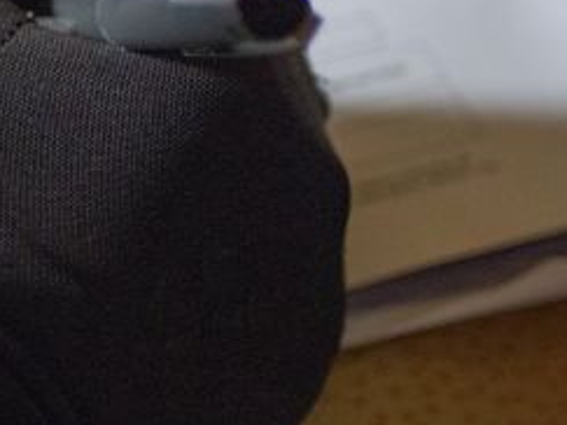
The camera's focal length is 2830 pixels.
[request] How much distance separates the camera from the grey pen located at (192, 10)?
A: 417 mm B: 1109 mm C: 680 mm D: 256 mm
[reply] A
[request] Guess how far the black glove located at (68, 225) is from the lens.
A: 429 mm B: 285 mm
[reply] A
